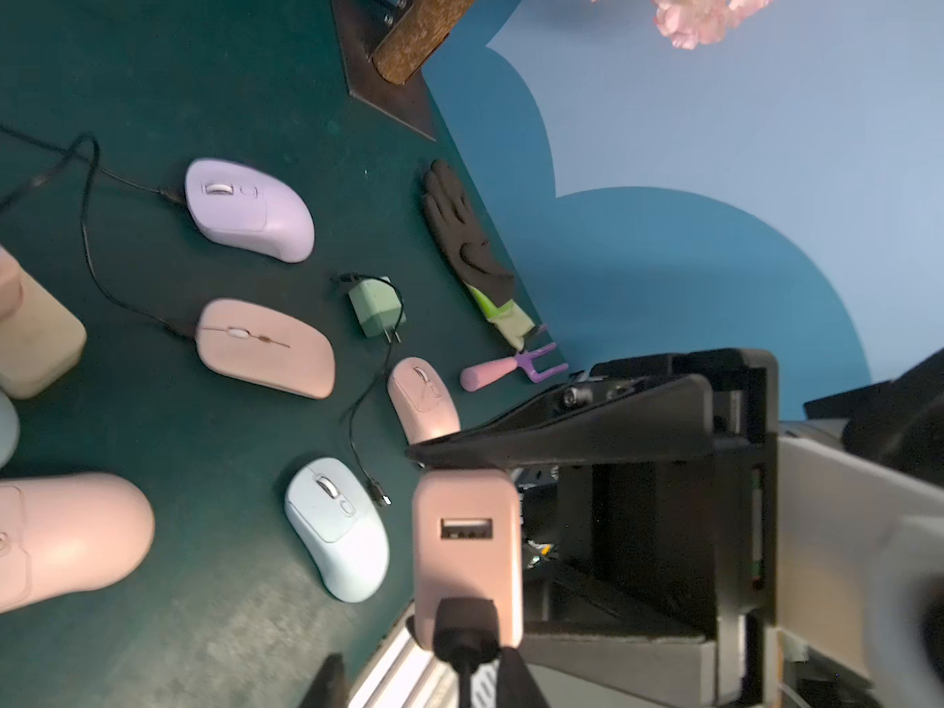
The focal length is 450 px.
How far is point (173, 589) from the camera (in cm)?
27.7
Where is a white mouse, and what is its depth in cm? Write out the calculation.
Pixel: (333, 517)
Opposite edges: (306, 466), (374, 591)
Size in the image = √((374 - 306)² + (591 - 466)²) = 142 px
True size ≈ 10.3 cm
Depth = focal length × true size / size in the image = 450 × 10.3 / 142 = 32.6 cm
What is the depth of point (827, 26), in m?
0.46
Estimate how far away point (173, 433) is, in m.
0.30
